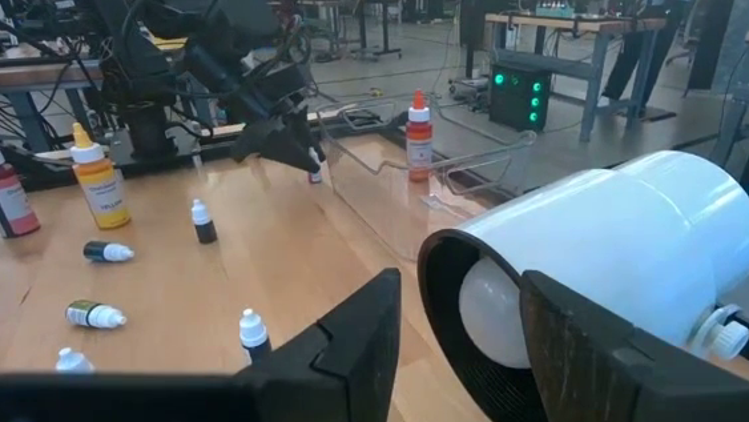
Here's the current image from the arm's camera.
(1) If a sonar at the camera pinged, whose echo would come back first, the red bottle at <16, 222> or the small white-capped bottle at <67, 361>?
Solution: the small white-capped bottle
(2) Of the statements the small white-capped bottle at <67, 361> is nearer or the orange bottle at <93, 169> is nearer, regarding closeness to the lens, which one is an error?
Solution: the orange bottle is nearer
